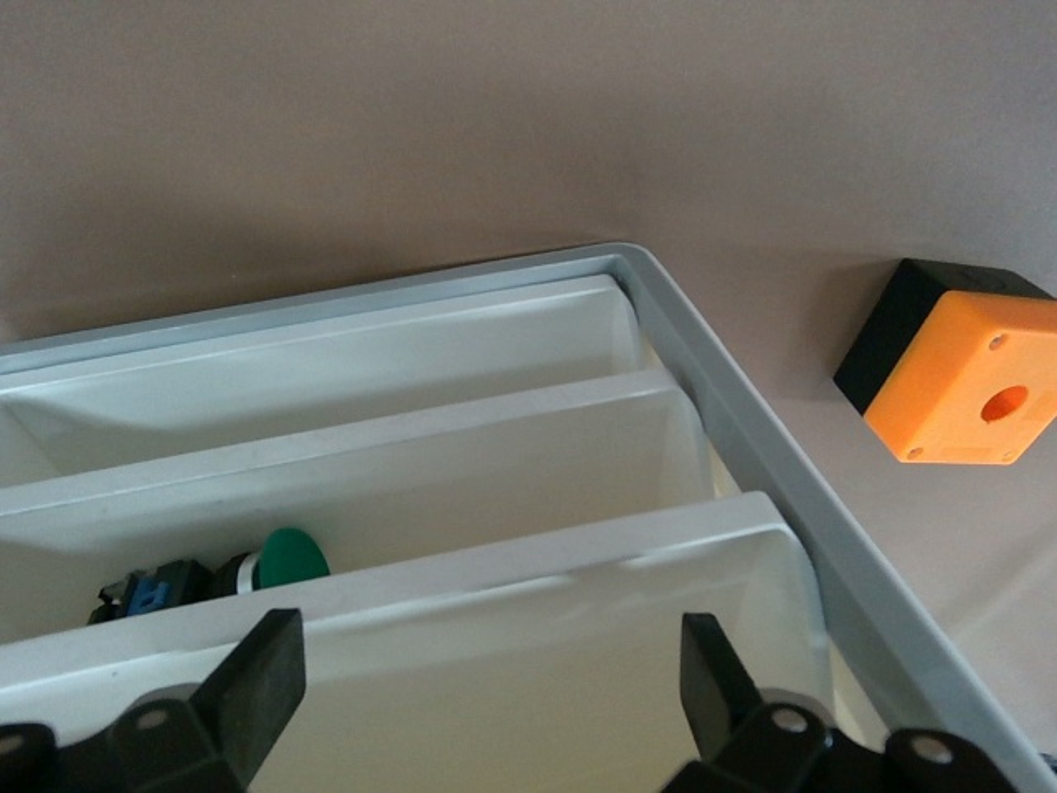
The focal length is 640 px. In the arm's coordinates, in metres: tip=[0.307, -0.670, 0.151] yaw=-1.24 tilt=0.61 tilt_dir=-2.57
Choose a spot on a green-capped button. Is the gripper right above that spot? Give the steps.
Green-capped button: pixel (283, 560)
Going straight down, the gripper lands at: (493, 645)
Offset right in the image ≈ -0.065 m
Offset up in the image ≈ -0.022 m (measured parallel to the ground, though from here the point appears above the landing spot)
Image right, in the arm's axes = (cos(yaw), sin(yaw)) = (cos(-1.24), sin(-1.24)) = (0.325, -0.946)
Image up, in the arm's axes = (-sin(yaw), cos(yaw)) = (0.946, 0.325)
Move = offset right × image right + offset up × image up = -0.065 × (0.325, -0.946) + (-0.022) × (0.946, 0.325) = (-0.042, 0.054) m
Target = tip + move = (0.307, -0.670) + (-0.042, 0.054) = (0.265, -0.616) m
Distance to move = √((-0.042)² + 0.054²) = 0.068 m
Lined up (within 0.02 m)? 0.068 ≥ 0.02, so no
